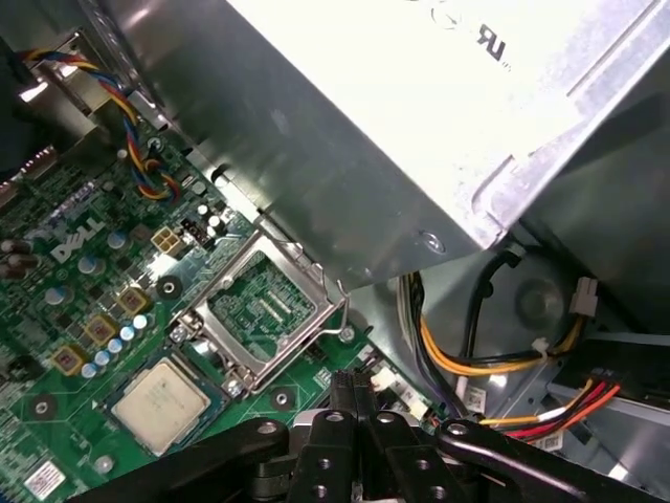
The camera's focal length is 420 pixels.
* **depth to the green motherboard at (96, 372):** 18.6 centimeters.
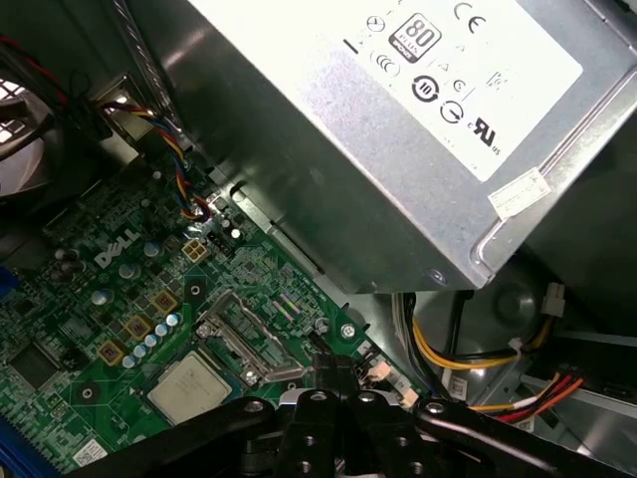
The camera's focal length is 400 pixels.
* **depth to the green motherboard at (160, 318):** 21.2 centimeters.
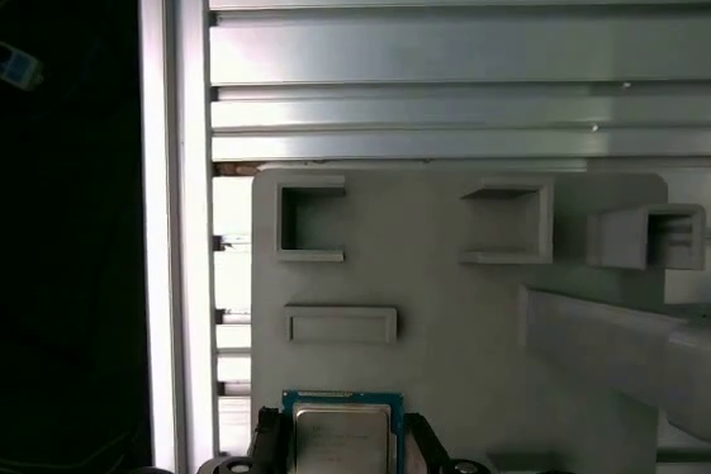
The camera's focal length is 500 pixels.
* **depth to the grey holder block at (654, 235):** 24.4 centimeters.
